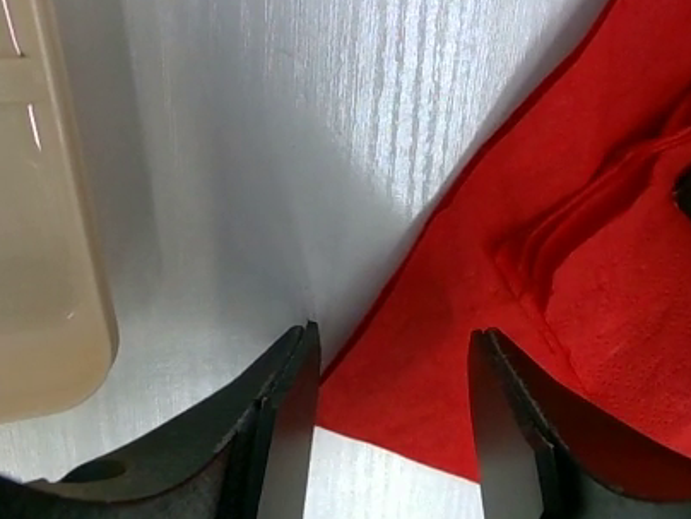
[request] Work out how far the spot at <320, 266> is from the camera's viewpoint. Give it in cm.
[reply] Approx. 14.4 centimetres.
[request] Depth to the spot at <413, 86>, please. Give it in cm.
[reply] Approx. 13.1 centimetres.
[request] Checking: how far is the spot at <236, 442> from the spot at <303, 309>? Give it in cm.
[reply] Approx. 6.2 centimetres.
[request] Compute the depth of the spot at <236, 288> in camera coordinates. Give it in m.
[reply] Approx. 0.142 metres.
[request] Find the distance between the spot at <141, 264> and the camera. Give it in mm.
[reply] Approx. 134 millimetres.
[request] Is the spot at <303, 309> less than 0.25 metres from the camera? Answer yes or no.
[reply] Yes.
